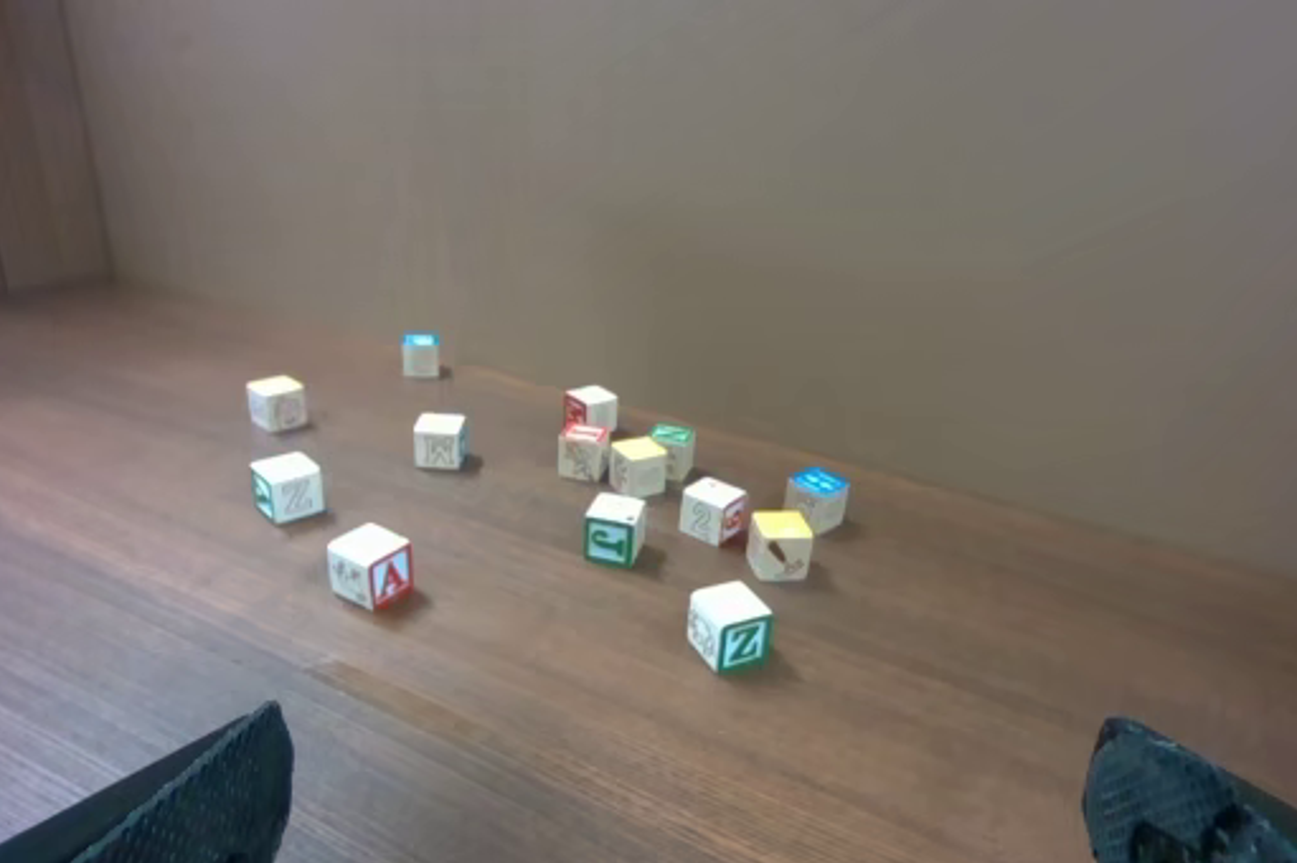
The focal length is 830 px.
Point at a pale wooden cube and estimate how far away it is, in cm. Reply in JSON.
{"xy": [288, 493], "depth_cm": 48.1}
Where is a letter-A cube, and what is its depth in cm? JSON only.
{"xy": [369, 554], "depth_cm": 41.3}
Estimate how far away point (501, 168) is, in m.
0.693
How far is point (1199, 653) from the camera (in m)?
0.452
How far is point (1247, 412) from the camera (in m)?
0.524
